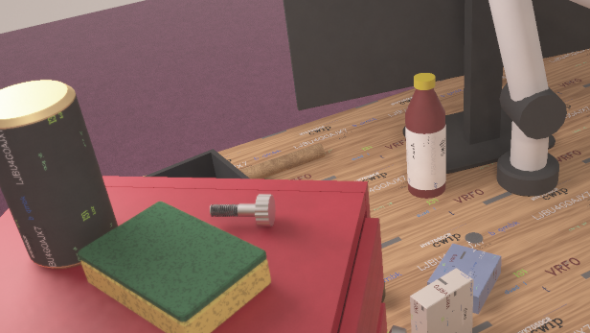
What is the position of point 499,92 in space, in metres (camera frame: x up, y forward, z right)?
(0.119, 1.075, 0.329)

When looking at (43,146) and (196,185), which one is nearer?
(43,146)

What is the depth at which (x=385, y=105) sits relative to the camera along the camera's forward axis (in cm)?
129.3

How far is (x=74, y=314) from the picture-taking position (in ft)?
1.498

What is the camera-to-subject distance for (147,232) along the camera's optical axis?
0.477 m

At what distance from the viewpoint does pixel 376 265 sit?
20.63 inches

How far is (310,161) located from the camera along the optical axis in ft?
3.739

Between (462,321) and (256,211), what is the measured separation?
14.21 inches

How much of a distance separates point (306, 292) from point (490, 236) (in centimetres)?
54.1

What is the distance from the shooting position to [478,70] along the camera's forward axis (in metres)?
1.046

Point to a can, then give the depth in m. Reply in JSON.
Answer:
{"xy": [45, 169], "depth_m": 0.455}

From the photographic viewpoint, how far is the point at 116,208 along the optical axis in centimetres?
56.0

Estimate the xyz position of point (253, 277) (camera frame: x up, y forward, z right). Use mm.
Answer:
(-72, 439, -27)

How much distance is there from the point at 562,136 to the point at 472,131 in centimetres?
15.9

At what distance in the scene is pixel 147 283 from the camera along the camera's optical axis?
43.0 cm

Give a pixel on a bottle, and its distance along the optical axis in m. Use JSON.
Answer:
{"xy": [425, 140], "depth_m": 0.962}

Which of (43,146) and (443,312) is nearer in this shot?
(43,146)

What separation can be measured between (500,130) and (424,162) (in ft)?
0.758

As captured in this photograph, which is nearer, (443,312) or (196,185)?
(196,185)

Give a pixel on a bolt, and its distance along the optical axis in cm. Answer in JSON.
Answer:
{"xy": [259, 210], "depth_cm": 49.9}

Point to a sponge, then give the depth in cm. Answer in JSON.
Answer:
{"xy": [176, 271], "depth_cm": 43.7}
